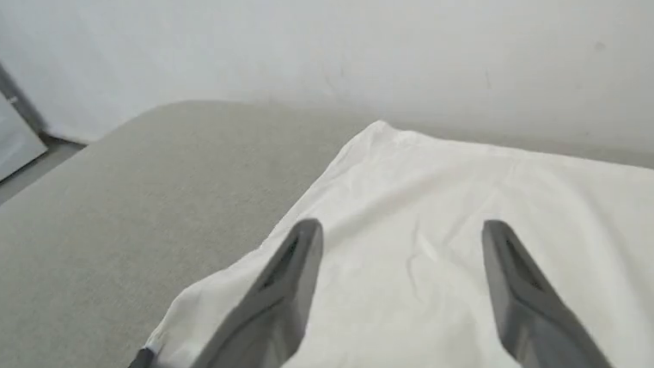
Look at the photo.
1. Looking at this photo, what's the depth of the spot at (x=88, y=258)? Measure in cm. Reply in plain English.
From the viewpoint of this photo, the spot at (x=88, y=258) is 40.3 cm away.
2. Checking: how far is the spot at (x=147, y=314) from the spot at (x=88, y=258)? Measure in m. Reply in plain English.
The real-world distance between the spot at (x=147, y=314) and the spot at (x=88, y=258) is approximately 0.115 m.
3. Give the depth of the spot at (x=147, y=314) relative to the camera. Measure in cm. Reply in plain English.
The camera sees the spot at (x=147, y=314) at a depth of 32.3 cm.
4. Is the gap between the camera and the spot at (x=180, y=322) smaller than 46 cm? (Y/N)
Y.
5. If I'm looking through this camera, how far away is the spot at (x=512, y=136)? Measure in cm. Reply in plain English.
From the viewpoint of this photo, the spot at (x=512, y=136) is 53.2 cm away.
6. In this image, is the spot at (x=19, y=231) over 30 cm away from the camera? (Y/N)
Y.
